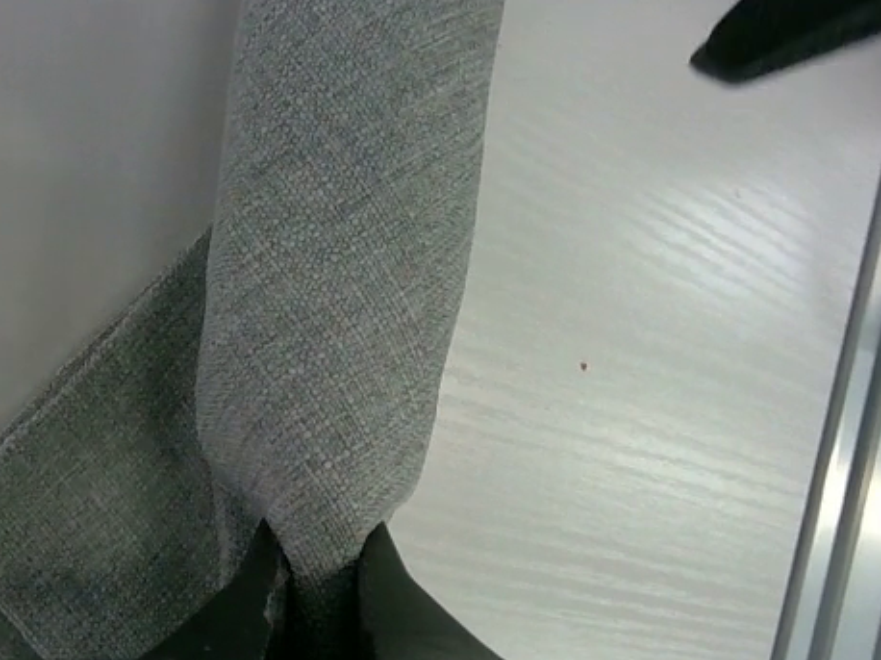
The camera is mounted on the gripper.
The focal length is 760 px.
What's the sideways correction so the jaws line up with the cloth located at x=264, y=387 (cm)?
0.9 left

